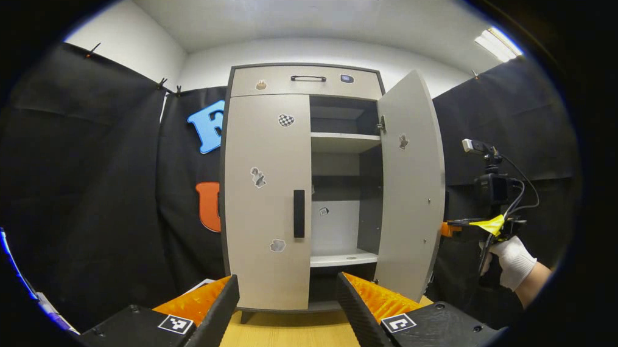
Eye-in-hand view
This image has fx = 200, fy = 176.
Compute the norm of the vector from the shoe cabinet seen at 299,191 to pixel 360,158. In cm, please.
42.7
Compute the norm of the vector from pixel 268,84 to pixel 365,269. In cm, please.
80.5
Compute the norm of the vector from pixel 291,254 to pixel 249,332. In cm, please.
45.7
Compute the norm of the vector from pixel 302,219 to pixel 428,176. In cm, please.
34.1
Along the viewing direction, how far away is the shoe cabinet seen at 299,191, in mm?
520
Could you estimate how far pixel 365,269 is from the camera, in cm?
61.4
